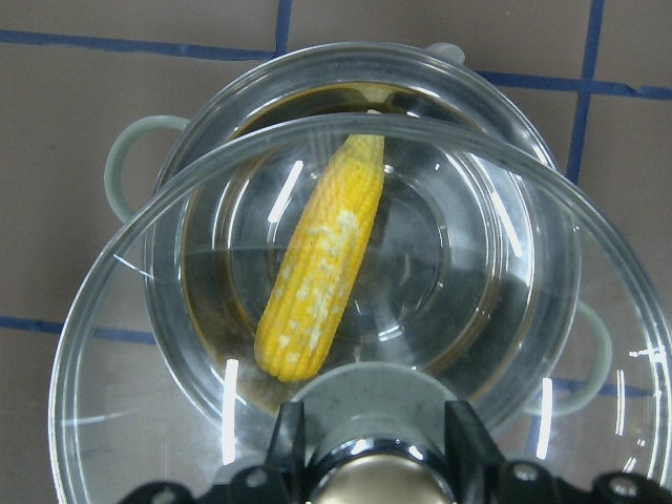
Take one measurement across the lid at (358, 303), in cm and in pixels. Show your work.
Actual size ~ 22.4 cm
Opposite edges: (70, 313), (652, 293)
Size in the image = sqrt((652 - 70)**2 + (313 - 293)**2) = 582 px
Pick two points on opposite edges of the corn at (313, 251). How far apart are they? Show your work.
Actual size ~ 4.7 cm
Opposite edges: (290, 243), (358, 268)
Size in the image = sqrt((358 - 290)**2 + (268 - 243)**2) = 72 px
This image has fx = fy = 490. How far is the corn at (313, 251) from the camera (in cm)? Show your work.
Distance from the camera = focal length * actual size / size in the image = 490 * 4.7 / 72 = 32.0 cm
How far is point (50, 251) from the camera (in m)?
0.417
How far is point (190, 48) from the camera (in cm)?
39.4
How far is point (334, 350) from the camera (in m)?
0.336
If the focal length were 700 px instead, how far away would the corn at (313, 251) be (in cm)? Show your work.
Distance from the camera = focal length * actual size / size in the image = 700 * 4.7 / 72 = 45.7 cm
